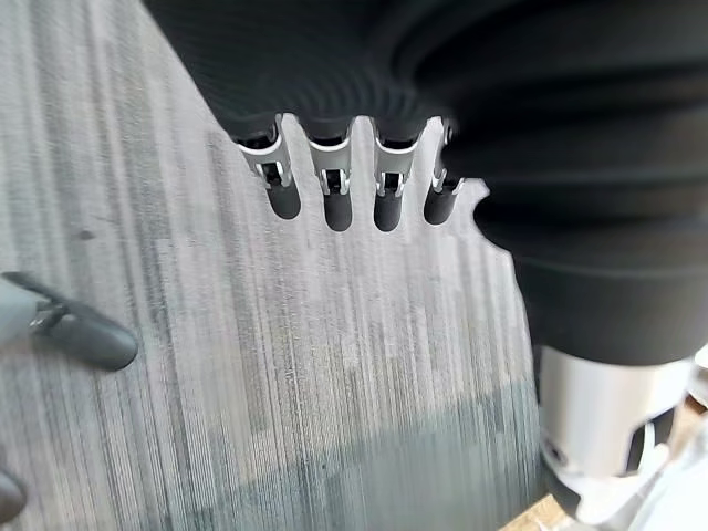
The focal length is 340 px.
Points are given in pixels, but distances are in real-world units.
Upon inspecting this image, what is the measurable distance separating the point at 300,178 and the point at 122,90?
10.88 inches

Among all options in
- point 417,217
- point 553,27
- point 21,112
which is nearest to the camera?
point 553,27

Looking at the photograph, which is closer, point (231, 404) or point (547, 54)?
point (547, 54)

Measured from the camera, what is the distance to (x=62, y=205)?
0.47 metres

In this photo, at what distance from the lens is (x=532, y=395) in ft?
3.00

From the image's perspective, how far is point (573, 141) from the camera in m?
0.05

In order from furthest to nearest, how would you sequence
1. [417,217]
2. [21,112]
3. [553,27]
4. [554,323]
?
[417,217], [21,112], [554,323], [553,27]

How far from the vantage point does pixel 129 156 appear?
1.642 ft

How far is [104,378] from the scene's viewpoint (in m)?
0.49

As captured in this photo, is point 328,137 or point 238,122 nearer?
point 238,122

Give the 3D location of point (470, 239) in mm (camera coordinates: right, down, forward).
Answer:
(253, -106, 804)

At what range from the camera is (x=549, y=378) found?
72 mm

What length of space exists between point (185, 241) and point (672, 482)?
763mm

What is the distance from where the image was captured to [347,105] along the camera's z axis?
73mm

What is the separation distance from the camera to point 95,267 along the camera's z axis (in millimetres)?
484

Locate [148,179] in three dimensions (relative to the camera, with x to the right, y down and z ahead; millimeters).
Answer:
(-313, -155, 511)

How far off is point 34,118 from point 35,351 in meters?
0.31

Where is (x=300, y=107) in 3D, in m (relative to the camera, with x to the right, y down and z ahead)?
(-0.013, -0.039, 0.076)

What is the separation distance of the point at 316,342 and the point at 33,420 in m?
0.40

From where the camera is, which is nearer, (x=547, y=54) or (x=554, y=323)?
(x=547, y=54)

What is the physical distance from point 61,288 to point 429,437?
708 mm

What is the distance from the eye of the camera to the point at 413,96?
0.07 m

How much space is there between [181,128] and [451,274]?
581 millimetres
